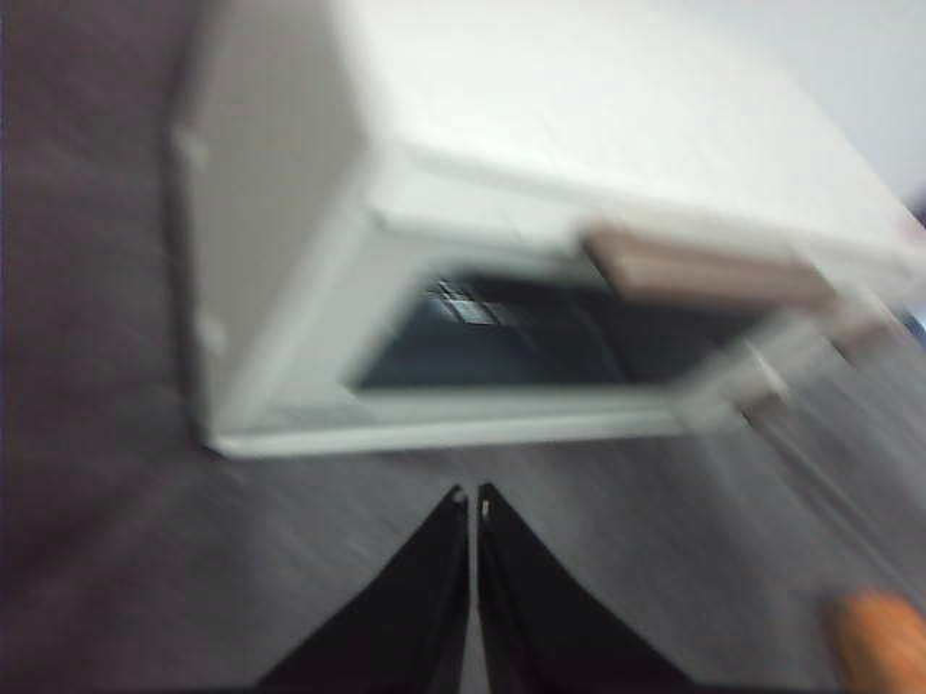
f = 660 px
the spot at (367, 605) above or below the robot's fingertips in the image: below
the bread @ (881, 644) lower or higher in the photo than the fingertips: lower
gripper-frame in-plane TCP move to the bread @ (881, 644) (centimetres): right 26.3 and down 25.8
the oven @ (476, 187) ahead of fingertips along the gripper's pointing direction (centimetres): 9.1
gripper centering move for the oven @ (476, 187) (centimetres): left 0.0 and up 4.8
